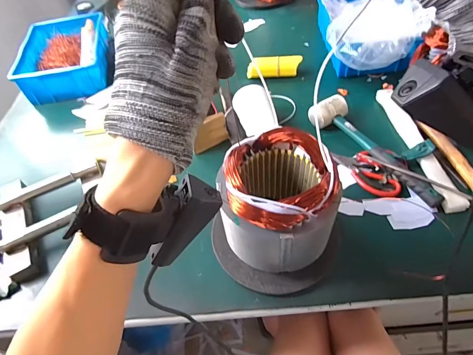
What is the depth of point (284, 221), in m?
0.36
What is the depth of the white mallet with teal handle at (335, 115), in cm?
58.4
